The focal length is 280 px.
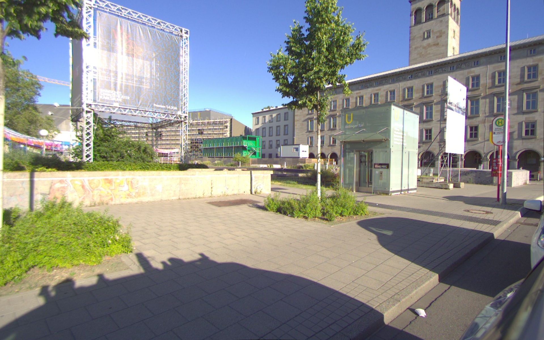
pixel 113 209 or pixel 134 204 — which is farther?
pixel 134 204

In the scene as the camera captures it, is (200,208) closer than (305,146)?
Yes

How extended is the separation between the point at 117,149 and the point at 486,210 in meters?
16.2

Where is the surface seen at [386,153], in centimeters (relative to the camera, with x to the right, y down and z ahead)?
(564, -59, 1344)

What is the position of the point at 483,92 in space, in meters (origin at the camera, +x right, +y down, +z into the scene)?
(35.67, -11.88, 46.64)

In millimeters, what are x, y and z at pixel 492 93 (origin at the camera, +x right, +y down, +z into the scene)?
(36569, -11529, 45996)

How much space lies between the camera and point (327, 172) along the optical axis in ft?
63.5

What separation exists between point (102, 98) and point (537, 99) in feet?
205

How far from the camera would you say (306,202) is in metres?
7.39

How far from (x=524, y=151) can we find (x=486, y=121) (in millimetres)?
7266

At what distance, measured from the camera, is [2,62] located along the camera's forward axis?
3846mm

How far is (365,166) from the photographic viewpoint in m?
15.5

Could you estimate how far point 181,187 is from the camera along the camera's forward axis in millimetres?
9523

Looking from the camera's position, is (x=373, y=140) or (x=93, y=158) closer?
(x=373, y=140)

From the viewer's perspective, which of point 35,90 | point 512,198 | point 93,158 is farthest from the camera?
point 35,90

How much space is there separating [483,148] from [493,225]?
50318mm

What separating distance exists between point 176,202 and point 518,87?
55.8m

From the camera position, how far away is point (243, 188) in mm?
11247

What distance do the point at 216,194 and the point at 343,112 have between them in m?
8.57

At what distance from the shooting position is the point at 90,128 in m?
15.1

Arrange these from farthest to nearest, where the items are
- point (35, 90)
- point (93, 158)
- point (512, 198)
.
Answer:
point (35, 90)
point (93, 158)
point (512, 198)

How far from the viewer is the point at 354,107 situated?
14814 millimetres

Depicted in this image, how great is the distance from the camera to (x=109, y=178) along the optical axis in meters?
8.05
